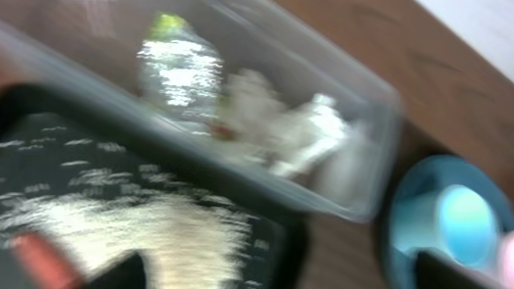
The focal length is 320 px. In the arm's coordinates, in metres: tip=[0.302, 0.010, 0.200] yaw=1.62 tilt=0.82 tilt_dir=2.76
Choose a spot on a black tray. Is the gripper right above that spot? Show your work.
Black tray: at (32, 108)
Spot straight below the gripper: (178, 246)
Offset right in the picture ≈ -0.122 m
Offset up in the picture ≈ 0.104 m
Picture right, in the arm's axes = (cos(yaw), sin(yaw)) = (cos(1.62), sin(1.62)) = (-0.049, 0.999)
Picture up, in the arm's axes = (-sin(yaw), cos(yaw)) = (-0.999, -0.049)
Move = offset right × picture right + offset up × picture up = -0.122 × (-0.049, 0.999) + 0.104 × (-0.999, -0.049) = (-0.098, -0.127) m
Goal = tip + move = (0.302, 0.010) + (-0.098, -0.127) = (0.204, -0.117) m
Distance to move = √((-0.098)² + (-0.127)²) = 0.160 m
Lined up (within 0.02 m)? 0.160 ≥ 0.02, so no
